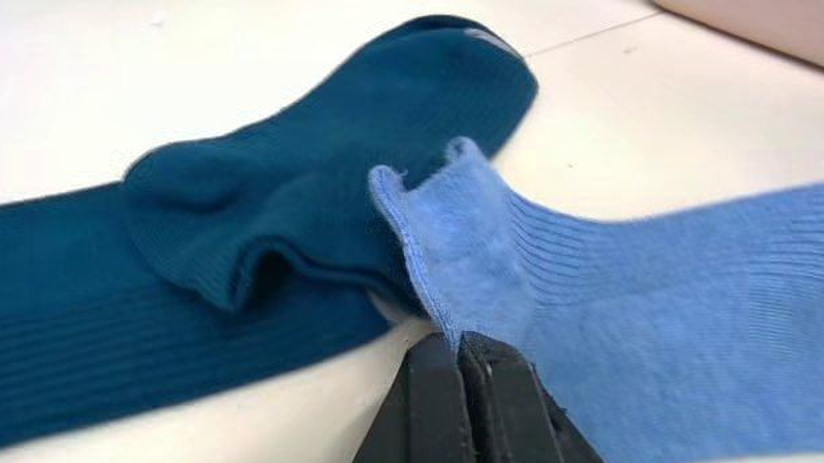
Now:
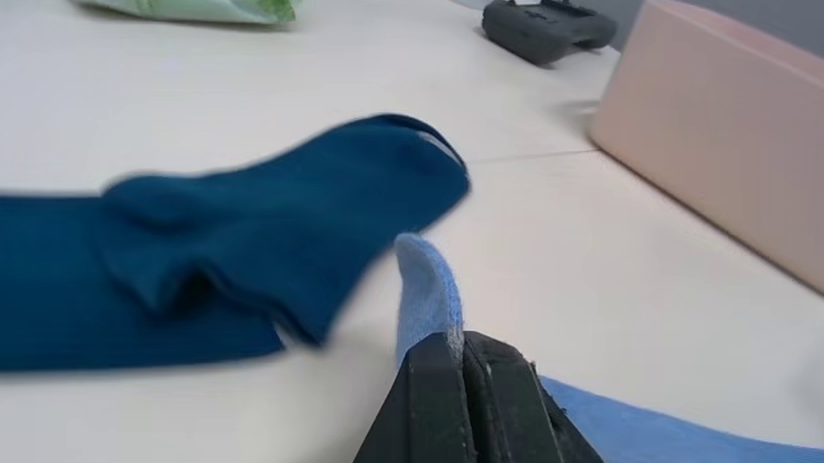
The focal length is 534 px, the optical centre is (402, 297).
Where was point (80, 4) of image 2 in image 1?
out of view
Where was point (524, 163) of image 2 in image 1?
[586, 44]
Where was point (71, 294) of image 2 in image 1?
[123, 312]
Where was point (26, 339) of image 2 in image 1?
[85, 380]
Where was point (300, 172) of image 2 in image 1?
[343, 106]
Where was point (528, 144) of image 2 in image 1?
[583, 21]
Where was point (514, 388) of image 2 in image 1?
on the gripper
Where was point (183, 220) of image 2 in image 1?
[229, 192]
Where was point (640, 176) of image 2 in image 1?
[720, 32]
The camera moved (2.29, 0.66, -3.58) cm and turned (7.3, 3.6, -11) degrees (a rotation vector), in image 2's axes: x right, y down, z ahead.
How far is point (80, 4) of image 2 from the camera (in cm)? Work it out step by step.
In image 1: out of view, so can't triangulate
Depth ≈ 32.9 cm
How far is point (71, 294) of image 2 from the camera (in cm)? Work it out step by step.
In image 1: (123, 312)
Lens distortion: small
Corrected for the turn = (123, 312) rotated by (-7.3, -3.6, 11) degrees = (73, 323)
Parallax in y = 323 − 294 = 29 px
Pixels from centre = 323 − 297 = 26 px
Depth = (focal length × move down − pixels from centre × move ahead) ÷ parallax = (534 × 0.66 − 26 × (-3.58)) ÷ 29 = (352.44 − (-93.08)) ÷ 29 = 445.52 ÷ 29 = 15.4 cm
